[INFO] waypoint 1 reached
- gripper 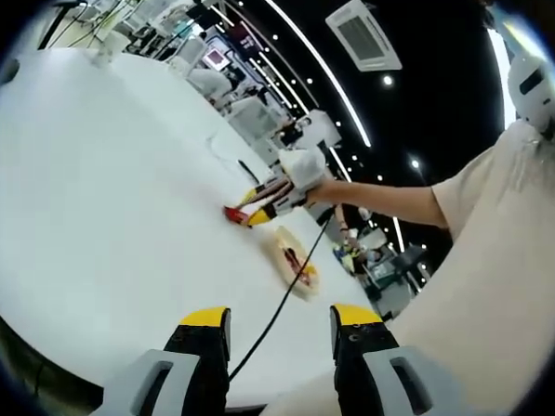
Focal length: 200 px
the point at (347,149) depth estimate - 5116mm
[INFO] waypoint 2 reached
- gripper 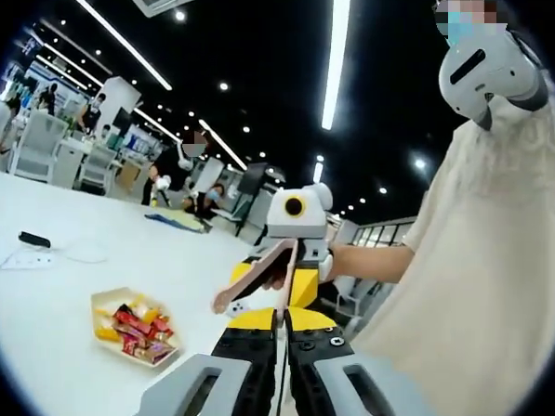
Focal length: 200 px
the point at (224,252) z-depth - 1185mm
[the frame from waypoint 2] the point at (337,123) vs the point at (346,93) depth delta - 675mm
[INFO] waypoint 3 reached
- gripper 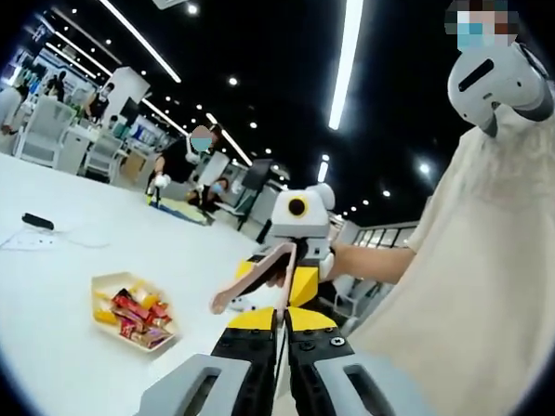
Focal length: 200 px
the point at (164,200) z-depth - 1309mm
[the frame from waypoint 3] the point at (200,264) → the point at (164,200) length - 842mm
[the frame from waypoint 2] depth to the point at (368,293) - 2527mm
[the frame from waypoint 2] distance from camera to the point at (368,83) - 1899mm
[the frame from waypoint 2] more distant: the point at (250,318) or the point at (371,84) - The point at (371,84)
